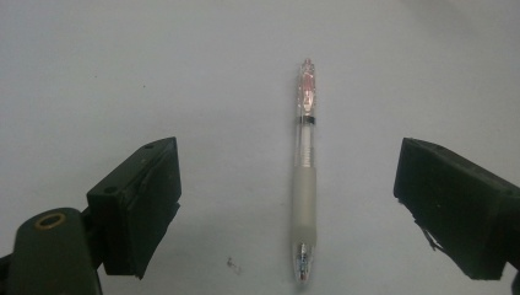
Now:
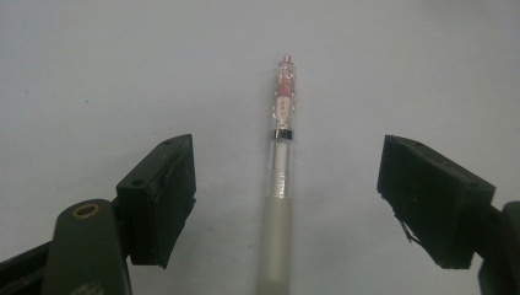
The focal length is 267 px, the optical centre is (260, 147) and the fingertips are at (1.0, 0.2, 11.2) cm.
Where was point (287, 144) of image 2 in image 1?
[311, 128]
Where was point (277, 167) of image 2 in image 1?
[303, 145]
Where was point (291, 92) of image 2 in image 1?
[313, 88]
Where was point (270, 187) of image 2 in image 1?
[297, 160]
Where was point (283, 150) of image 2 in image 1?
[308, 132]
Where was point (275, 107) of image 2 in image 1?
[300, 99]
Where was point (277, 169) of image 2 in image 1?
[304, 146]
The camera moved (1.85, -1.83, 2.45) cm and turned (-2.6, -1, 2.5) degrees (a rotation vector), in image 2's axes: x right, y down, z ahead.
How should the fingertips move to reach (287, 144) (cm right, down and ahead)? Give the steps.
Same point in image 1: (311, 128)
Lens distortion: small
Corrected for the turn = (311, 128) rotated by (2.6, 1, -2.5) degrees = (315, 113)
Parallax in y = 113 - 144 = -31 px
Pixels from centre = 113 - 147 = -34 px
Depth = (focal length * move down - pixels from centre * move ahead) / parallax = (267 * (-1.83) - (-34) * 2.45) / (-31) = (-488.61 - (-83.3)) / (-31) = -405.31 / (-31) = 13.1 cm
Right of the camera = (x - centre x) * depth / focal length = (287 - 260) * 13.1 / 267 = 1.3 cm
Down from the camera = (y - centre y) * depth / focal length = (144 - 147) * 13.1 / 267 = -0.1 cm
From the fingertips = (right, down, depth) - fingertips = (1.3, -0.1, 13.1) - (1.0, 0.2, 11.2) = (0.3, -0.3, 1.9) cm
Would closing now pinch that exact spot? no
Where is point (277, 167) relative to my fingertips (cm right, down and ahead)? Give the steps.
Same point in image 1: (303, 145)
Lens distortion: small
Corrected for the turn = (303, 145) rotated by (2.6, 1, -2.5) degrees = (307, 131)
Parallax in y = 131 - 167 = -36 px
Pixels from centre = 131 - 147 = -16 px
Depth = (focal length * move down - pixels from centre * move ahead) / parallax = (267 * (-1.83) - (-16) * 2.45) / (-36) = (-488.61 - (-39.2)) / (-36) = -449.41 / (-36) = 12.5 cm
Right of the camera = (x - centre x) * depth / focal length = (277 - 260) * 12.5 / 267 = 0.8 cm
Down from the camera = (y - centre y) * depth / focal length = (167 - 147) * 12.5 / 267 = 0.9 cm
From the fingertips = (right, down, depth) - fingertips = (0.8, 0.9, 12.5) - (1.0, 0.2, 11.2) = (-0.2, 0.7, 1.3) cm
Would closing now pinch that exact spot? maybe
